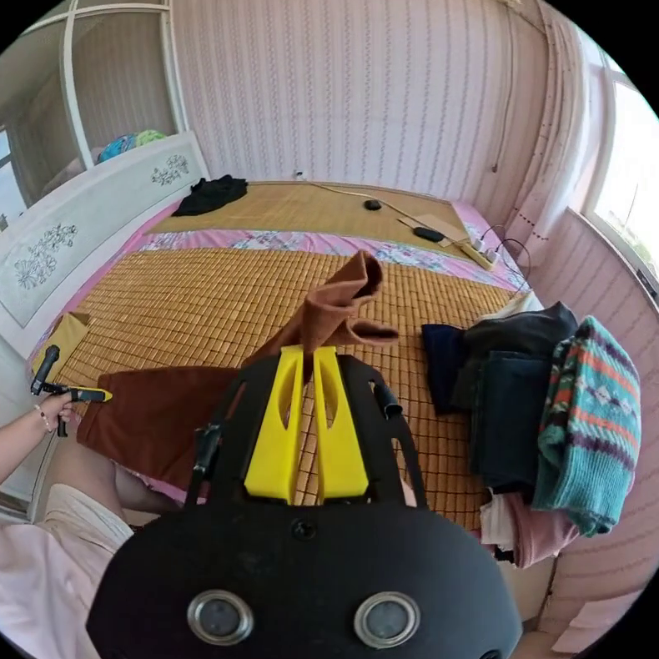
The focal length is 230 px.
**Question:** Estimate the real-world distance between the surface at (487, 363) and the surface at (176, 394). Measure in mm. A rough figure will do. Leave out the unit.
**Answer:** 743

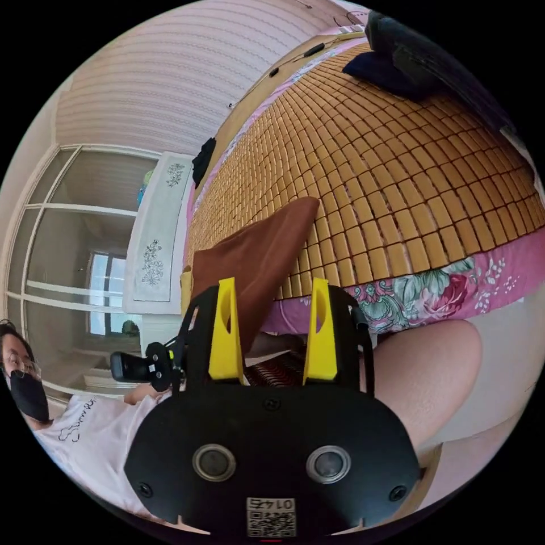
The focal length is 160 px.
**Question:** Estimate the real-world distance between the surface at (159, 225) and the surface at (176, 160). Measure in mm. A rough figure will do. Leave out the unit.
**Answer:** 960

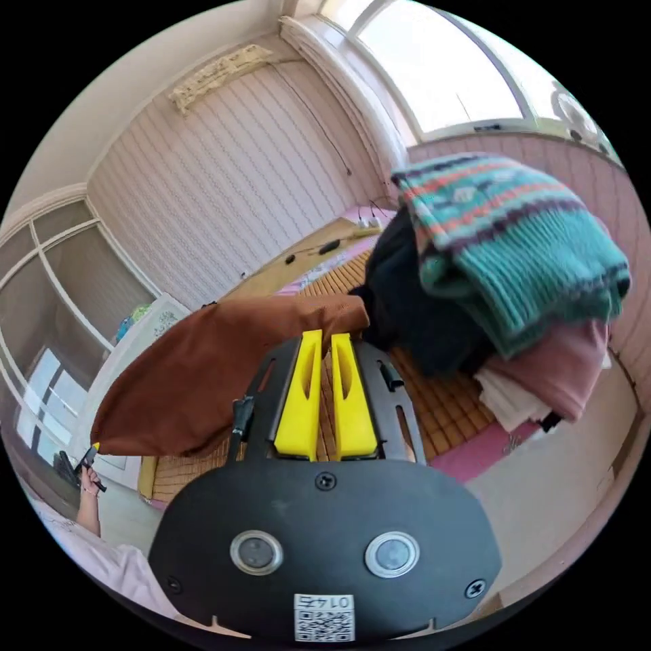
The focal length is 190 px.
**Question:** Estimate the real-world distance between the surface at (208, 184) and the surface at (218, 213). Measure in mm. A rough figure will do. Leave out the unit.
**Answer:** 321

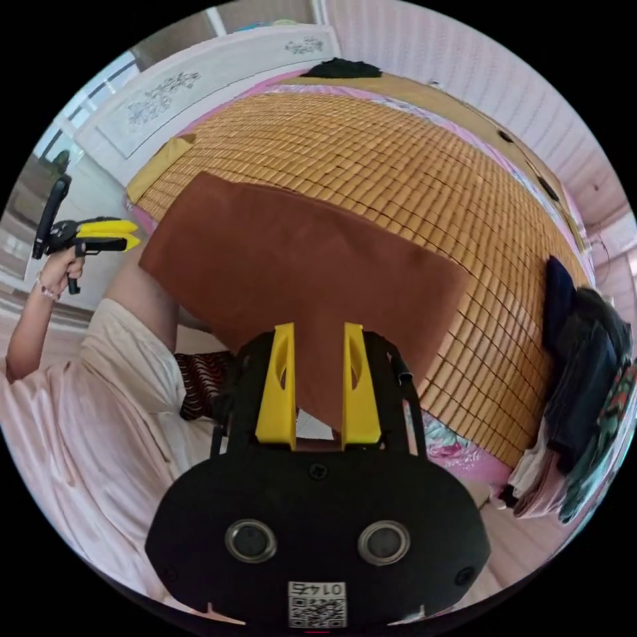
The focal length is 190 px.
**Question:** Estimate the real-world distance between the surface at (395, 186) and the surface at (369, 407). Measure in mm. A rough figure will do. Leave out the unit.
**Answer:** 436

